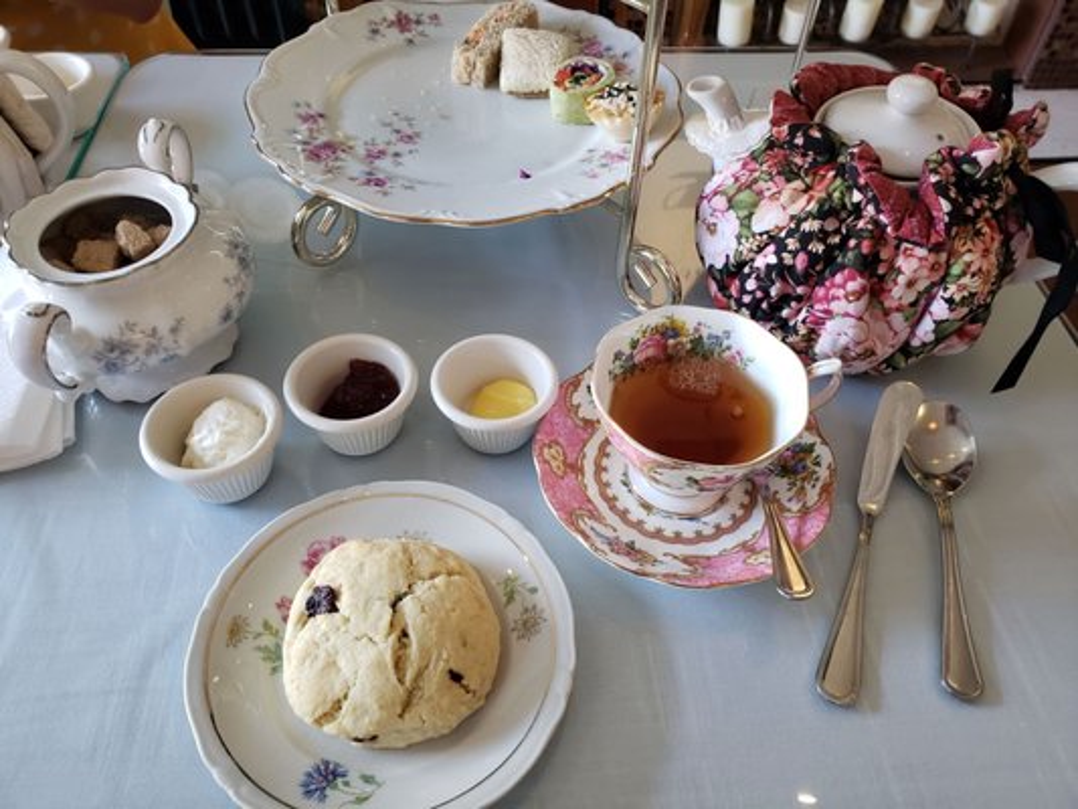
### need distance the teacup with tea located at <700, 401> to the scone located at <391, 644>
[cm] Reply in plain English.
It's about 18.3cm.

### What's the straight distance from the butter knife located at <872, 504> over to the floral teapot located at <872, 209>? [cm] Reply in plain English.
Close to 13.6cm.

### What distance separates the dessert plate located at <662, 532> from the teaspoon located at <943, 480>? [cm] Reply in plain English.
My estimate is 14.0cm.

